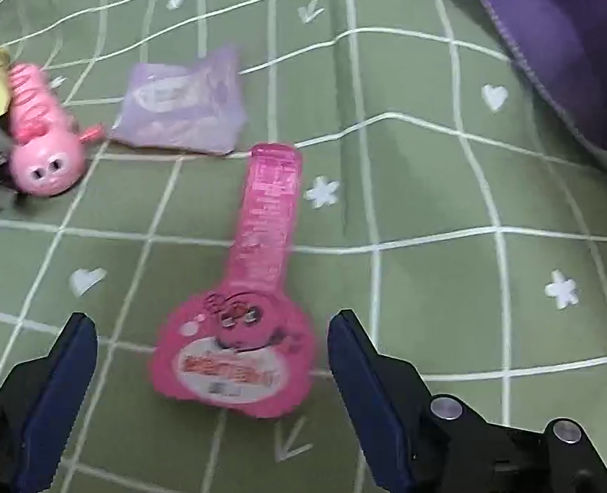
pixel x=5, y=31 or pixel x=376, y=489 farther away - Pixel x=5, y=31
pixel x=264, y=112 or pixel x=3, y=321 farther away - Pixel x=264, y=112
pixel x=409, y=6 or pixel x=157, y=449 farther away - Pixel x=409, y=6
